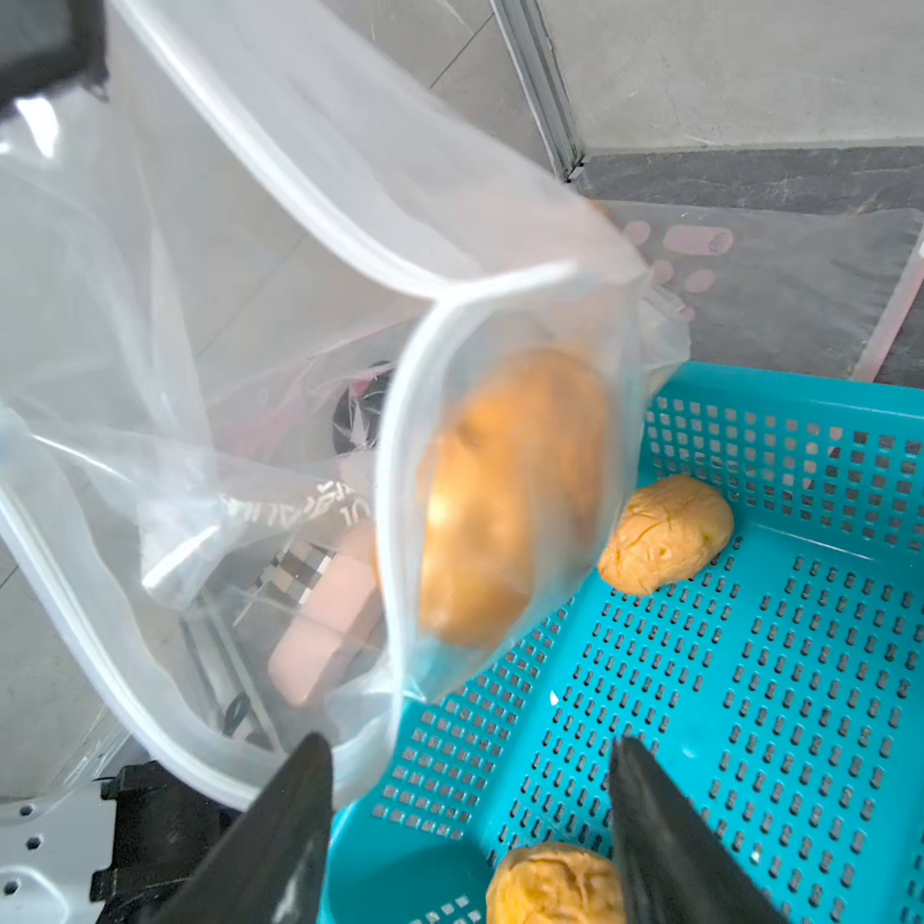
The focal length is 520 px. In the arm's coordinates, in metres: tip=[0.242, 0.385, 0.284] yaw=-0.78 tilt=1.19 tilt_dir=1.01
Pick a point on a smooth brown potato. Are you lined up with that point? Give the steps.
Smooth brown potato: at (675, 527)
Going straight down, the gripper lands at: (711, 855)
Gap right in the picture ≈ 0.026 m (measured in the arm's xy plane; from this camera angle, the point appears left of the landing spot)
Gap up in the picture ≈ 0.153 m
Picture right, in the arm's axes = (cos(yaw), sin(yaw)) = (cos(-0.78), sin(-0.78)) = (0.711, -0.703)
Picture up, in the arm's axes = (-sin(yaw), cos(yaw)) = (0.703, 0.711)
Move = gap right × picture right + gap up × picture up = 0.026 × (0.711, -0.703) + 0.153 × (0.703, 0.711) = (0.126, 0.091) m
Target = tip + move = (0.242, 0.385) + (0.126, 0.091) = (0.368, 0.476) m
Distance to move = √(0.126² + 0.091²) = 0.155 m
Lined up (within 0.02 m)? 0.155 ≥ 0.02, so no
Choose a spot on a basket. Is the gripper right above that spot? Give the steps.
Basket: at (875, 691)
Going straight down, the gripper lands at: (711, 855)
Gap right in the picture ≈ 0.101 m
Gap up in the picture ≈ 0.065 m
Picture right, in the arm's axes = (cos(yaw), sin(yaw)) = (cos(-0.78), sin(-0.78)) = (0.711, -0.703)
Picture up, in the arm's axes = (-sin(yaw), cos(yaw)) = (0.703, 0.711)
Move = gap right × picture right + gap up × picture up = 0.101 × (0.711, -0.703) + 0.065 × (0.703, 0.711) = (0.118, -0.025) m
Target = tip + move = (0.242, 0.385) + (0.118, -0.025) = (0.360, 0.360) m
Distance to move = √(0.118² + (-0.025)²) = 0.121 m
Lined up (within 0.02 m)? 0.121 ≥ 0.02, so no
